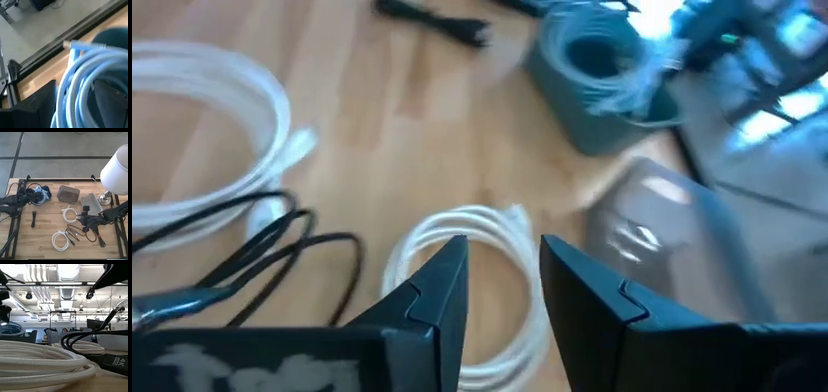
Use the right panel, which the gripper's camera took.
How far past the fingertips, in the pointing direction, is the blue bin at pixel 575,113 (mm)? No need to be exact. Return JSON.

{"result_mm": 330}

How far to the side of the end effector does the blue bin at pixel 575,113 lie (mm)? No need to be exact. Return JSON. Count right as positive.

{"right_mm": 103}

